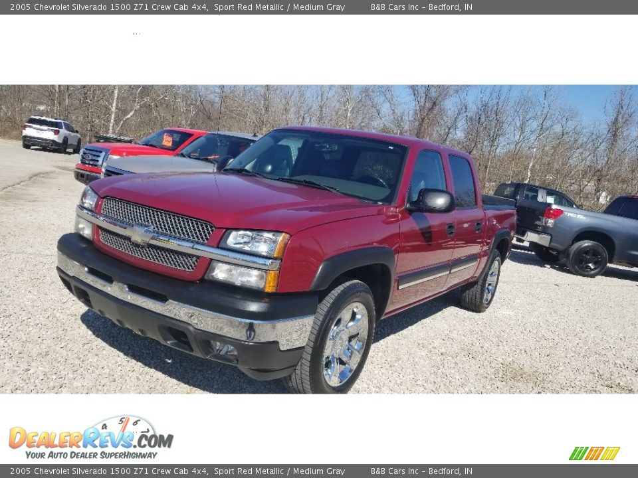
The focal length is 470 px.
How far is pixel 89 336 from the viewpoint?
12.3ft

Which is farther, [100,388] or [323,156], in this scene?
[323,156]

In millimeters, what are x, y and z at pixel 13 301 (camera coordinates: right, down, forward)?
(-2769, 563, 4262)

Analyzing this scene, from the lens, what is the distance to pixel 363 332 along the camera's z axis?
3430 millimetres

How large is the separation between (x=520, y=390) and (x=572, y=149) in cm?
2472

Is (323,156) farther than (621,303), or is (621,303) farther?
(621,303)

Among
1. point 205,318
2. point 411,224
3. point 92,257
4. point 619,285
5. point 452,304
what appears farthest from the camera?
point 619,285

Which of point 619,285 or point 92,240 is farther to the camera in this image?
point 619,285

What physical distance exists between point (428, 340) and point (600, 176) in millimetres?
21784

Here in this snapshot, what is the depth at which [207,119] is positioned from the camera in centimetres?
3030

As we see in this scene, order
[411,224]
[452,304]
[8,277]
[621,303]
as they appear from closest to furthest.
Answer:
1. [411,224]
2. [8,277]
3. [452,304]
4. [621,303]

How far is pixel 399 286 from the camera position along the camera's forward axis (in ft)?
12.2

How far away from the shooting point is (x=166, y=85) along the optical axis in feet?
119

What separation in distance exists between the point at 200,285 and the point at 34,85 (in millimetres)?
38901

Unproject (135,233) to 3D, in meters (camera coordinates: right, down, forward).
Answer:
(-1.12, -0.03, 2.88)

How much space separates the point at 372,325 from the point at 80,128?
121ft

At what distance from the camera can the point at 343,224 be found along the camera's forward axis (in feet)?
9.97

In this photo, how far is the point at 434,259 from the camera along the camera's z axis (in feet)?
13.8

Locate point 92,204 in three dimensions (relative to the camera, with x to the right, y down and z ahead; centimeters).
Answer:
(-161, -25, 334)

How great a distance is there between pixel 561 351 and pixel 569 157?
22.9 m

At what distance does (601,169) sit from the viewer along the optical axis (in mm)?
22625

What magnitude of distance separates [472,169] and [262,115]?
2577cm

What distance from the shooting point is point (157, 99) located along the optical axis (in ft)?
116
